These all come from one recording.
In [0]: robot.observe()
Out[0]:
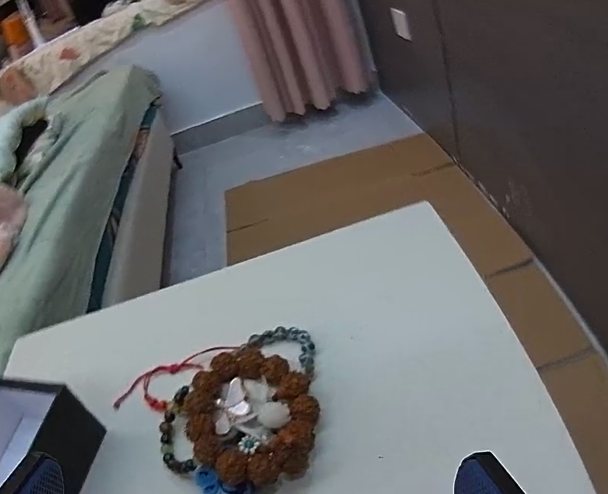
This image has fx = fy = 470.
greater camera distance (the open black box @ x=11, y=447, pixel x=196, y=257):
pixel x=196, y=257
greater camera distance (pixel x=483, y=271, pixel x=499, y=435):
pixel x=483, y=271
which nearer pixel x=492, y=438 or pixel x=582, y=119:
pixel x=492, y=438
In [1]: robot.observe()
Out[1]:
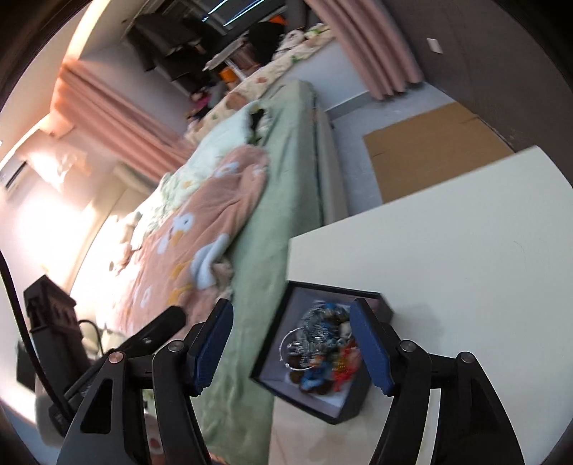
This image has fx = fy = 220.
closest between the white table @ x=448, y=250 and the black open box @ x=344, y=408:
the black open box
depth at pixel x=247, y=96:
135 cm
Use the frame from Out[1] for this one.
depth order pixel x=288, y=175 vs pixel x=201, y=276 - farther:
pixel x=288, y=175
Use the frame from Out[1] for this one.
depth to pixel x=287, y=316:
23 cm
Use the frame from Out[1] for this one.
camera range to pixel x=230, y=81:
134 cm
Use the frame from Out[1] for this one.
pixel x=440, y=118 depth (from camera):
82 cm
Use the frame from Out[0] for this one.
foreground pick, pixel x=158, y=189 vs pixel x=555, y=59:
pixel x=555, y=59
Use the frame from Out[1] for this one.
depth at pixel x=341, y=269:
27 cm
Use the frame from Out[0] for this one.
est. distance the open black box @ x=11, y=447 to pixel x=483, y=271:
89 cm
